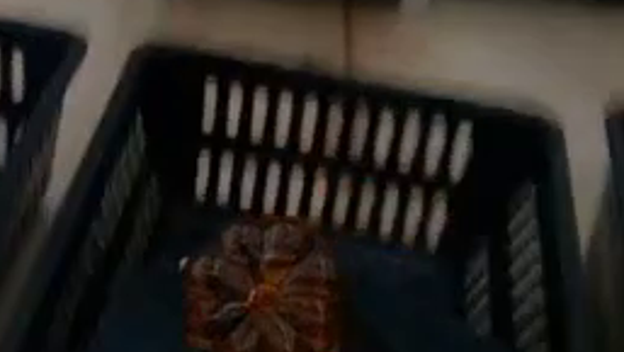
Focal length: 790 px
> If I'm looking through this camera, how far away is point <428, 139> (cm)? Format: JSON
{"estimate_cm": 21.7}
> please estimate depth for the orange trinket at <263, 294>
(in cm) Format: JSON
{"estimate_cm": 10.9}
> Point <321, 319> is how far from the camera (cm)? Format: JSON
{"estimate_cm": 10.8}
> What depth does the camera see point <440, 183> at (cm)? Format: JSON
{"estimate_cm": 22.4}
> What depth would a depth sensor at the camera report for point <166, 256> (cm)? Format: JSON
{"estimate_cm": 21.7}
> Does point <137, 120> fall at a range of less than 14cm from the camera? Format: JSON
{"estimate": false}
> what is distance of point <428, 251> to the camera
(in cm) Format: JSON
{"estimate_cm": 23.3}
